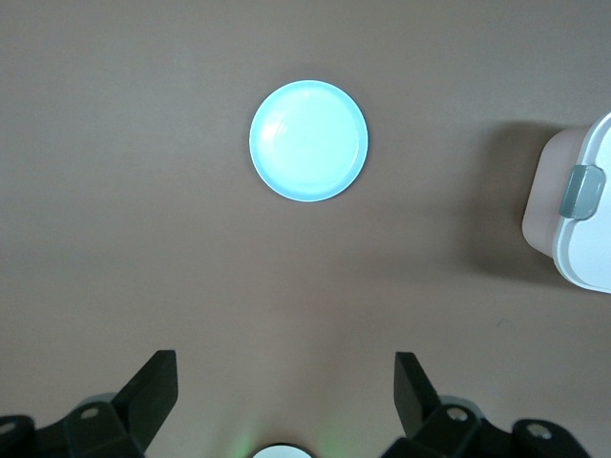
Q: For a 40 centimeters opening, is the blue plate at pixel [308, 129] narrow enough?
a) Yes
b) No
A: a
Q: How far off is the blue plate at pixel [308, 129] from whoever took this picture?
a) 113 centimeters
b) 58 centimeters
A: b
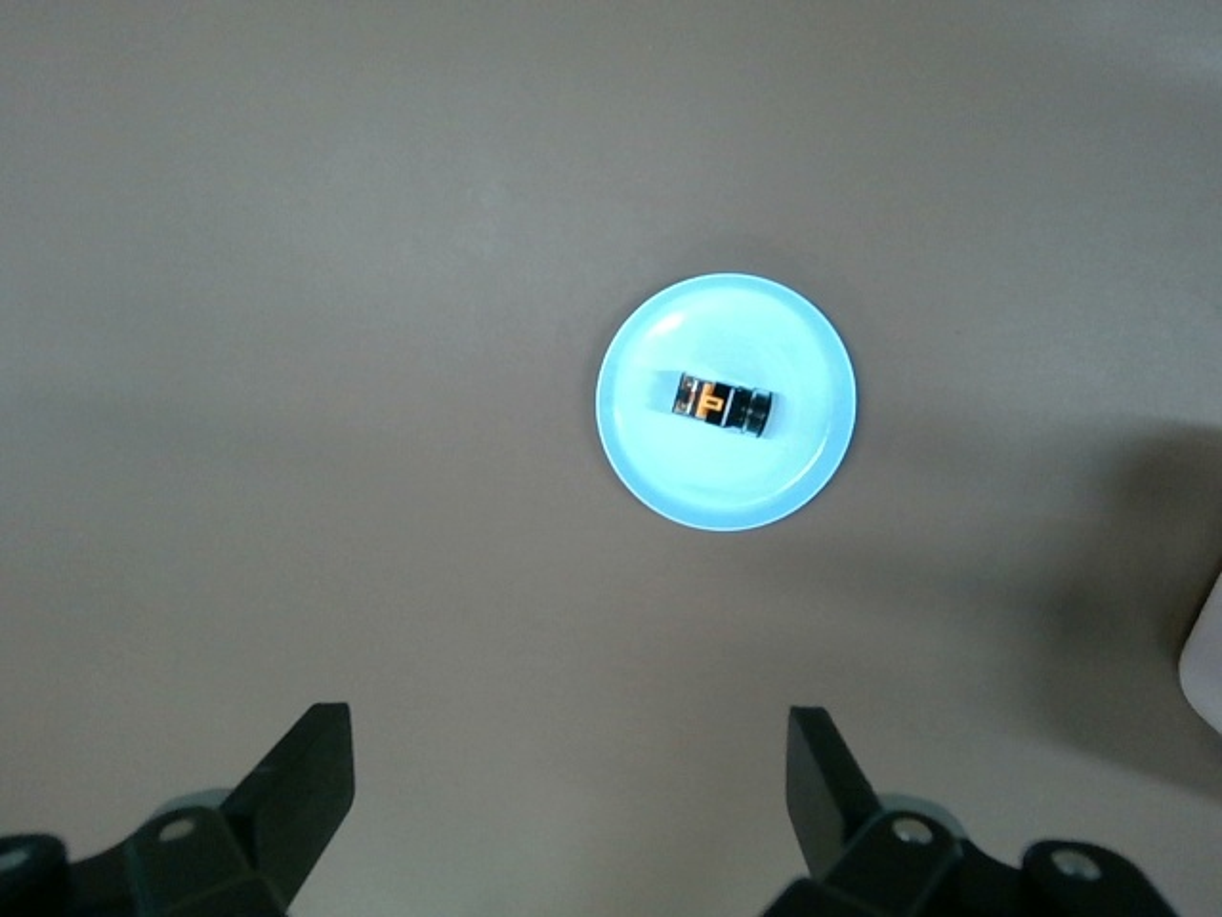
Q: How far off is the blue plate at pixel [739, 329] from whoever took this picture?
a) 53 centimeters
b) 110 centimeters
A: a
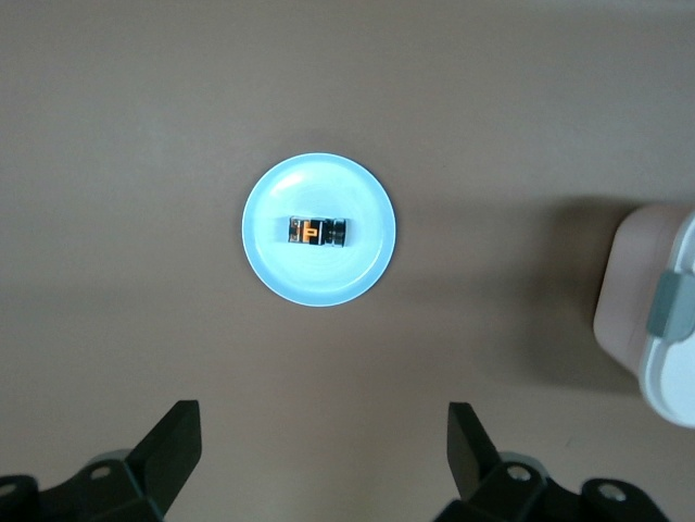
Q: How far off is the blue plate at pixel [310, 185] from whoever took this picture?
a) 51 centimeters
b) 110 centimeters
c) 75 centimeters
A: a
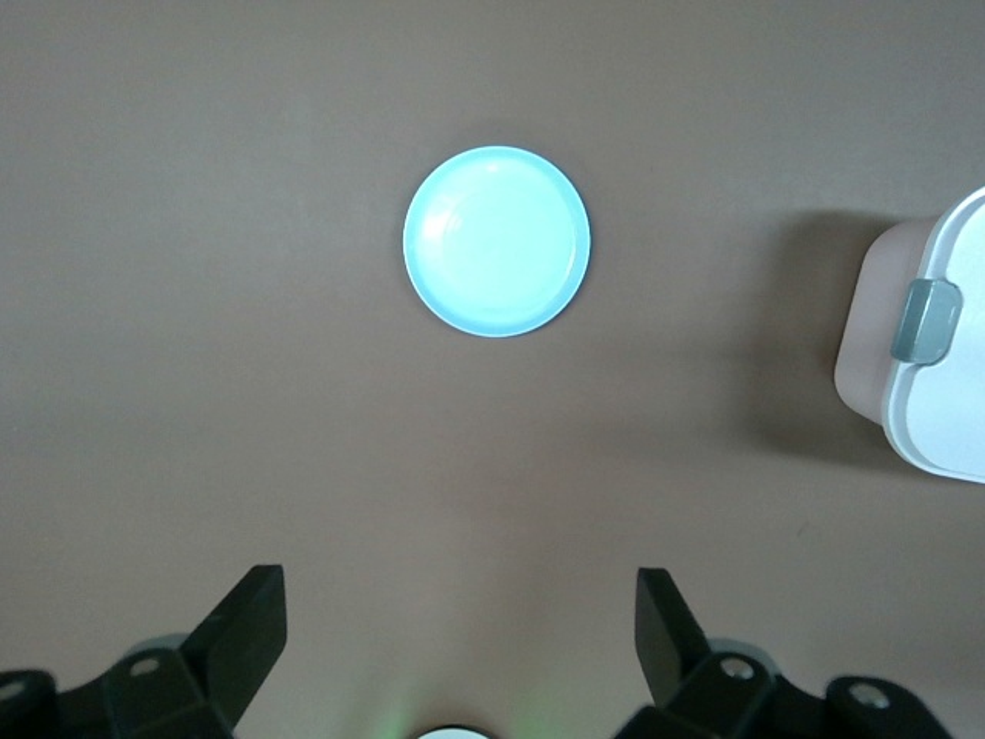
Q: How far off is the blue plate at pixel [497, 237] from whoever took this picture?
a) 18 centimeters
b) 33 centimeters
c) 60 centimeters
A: c
